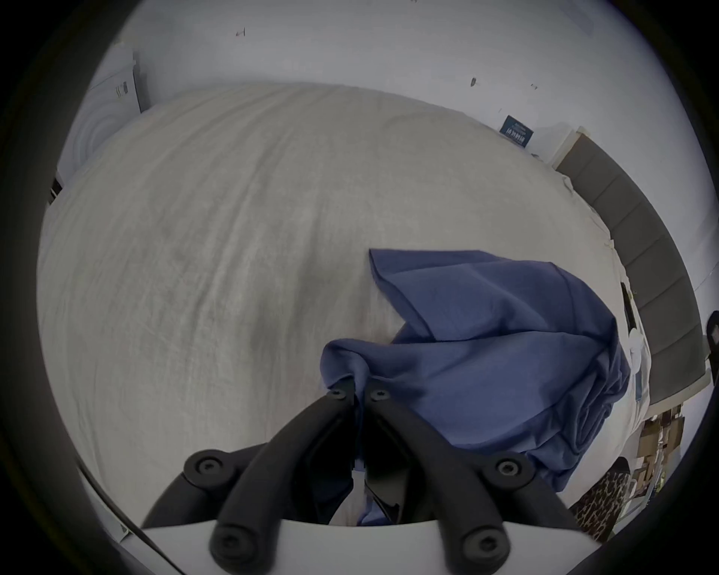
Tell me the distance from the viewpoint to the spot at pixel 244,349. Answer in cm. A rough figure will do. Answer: I'd say 12 centimetres.
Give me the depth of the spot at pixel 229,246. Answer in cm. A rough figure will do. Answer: Its depth is about 15 centimetres.
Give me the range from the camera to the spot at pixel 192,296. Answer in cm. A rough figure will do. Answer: About 13 centimetres from the camera.
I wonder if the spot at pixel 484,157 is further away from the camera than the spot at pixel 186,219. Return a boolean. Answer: True
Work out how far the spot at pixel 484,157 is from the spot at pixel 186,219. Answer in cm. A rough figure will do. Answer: 53 centimetres
